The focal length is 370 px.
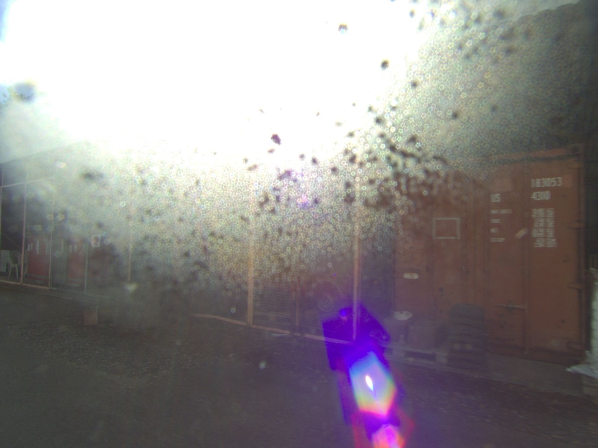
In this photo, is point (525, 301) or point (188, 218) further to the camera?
point (188, 218)

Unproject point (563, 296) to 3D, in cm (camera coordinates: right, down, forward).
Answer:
(322, 85, 436)

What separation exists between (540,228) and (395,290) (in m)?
2.11

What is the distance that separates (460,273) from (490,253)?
0.48m

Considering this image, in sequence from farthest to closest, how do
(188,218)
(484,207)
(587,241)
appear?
(188,218) → (484,207) → (587,241)

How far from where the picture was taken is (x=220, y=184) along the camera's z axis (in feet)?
70.2

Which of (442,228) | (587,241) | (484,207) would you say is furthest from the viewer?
(442,228)

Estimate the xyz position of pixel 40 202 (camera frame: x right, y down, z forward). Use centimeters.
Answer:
(-1933, -153, 2908)

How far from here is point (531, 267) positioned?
4.56 metres

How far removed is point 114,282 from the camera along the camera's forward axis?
12780 mm

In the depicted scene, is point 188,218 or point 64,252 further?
point 64,252

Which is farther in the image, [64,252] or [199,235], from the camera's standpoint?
[64,252]

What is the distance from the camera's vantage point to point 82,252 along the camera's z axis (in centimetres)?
1111

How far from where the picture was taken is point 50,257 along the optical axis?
11899 mm

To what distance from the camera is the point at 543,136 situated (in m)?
11.1

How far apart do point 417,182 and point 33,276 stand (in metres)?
12.5

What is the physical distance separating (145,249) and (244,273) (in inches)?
274

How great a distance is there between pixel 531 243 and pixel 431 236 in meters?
1.25

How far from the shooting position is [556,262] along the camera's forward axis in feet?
14.5

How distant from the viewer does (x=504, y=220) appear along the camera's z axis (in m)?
4.79

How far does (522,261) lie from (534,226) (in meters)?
0.45

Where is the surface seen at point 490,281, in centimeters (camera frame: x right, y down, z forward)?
(255, 74, 482)

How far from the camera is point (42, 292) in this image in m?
10.4
